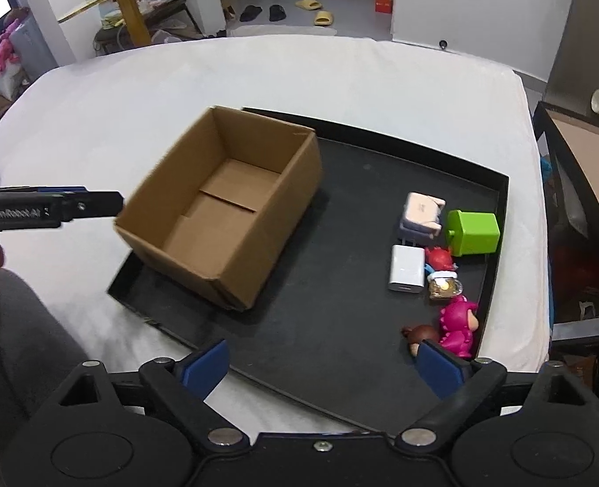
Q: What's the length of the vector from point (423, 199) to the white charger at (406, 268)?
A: approximately 3.2 inches
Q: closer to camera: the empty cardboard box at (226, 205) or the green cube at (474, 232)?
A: the green cube
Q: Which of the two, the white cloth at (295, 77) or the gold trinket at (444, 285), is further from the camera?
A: the white cloth
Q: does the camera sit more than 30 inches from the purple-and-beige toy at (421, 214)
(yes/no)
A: no
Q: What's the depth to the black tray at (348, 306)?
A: approximately 13.7 inches
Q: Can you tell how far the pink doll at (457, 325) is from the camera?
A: approximately 11.5 inches
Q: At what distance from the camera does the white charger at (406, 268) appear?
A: approximately 13.3 inches
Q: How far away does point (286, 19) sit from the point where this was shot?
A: approximately 73.3 inches
